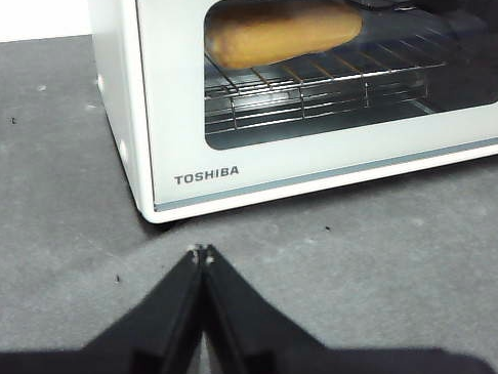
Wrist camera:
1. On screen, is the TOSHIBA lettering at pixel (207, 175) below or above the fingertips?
above
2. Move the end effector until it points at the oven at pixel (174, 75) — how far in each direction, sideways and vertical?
left: 1.6 cm, up: 3.0 cm
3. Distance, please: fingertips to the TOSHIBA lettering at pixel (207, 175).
17.2 cm
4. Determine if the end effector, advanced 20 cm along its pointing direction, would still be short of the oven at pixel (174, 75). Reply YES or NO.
NO
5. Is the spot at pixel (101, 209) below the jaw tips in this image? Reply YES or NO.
NO
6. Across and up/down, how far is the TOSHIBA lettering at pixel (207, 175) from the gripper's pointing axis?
right: 0.2 cm, down: 3.7 cm
